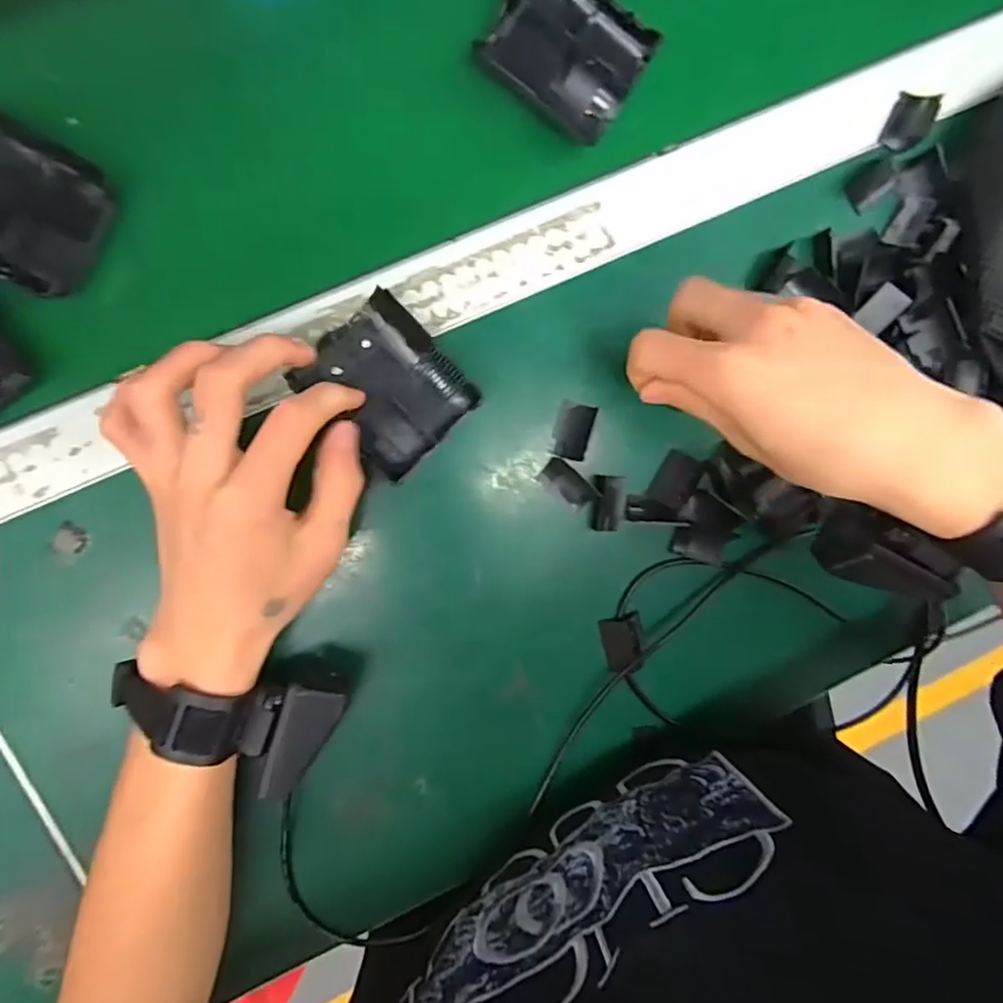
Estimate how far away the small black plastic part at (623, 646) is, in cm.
36.7
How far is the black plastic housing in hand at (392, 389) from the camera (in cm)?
32.4
